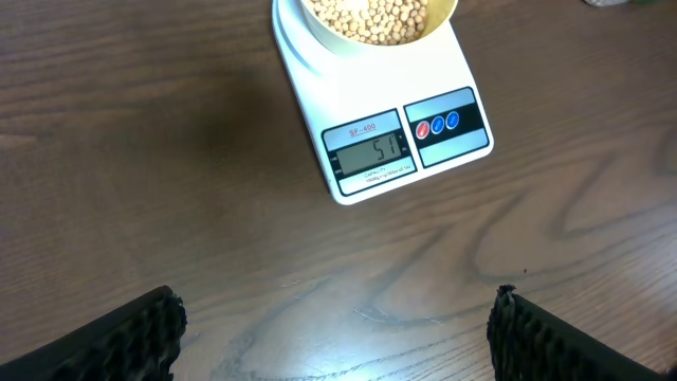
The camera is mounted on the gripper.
Question: Distance of the scale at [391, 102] from the gripper fingertips in centimeters?
Answer: 21.9 cm

Question: how much do we shift the wrist sideways to center the fingers on the display at [377, 151]
(Unit: centimeters)
Answer: right by 2.9 cm

Question: Find the distance between the display at [377, 151] and the camera. (Unit: centimeters)
Answer: 27.9 cm

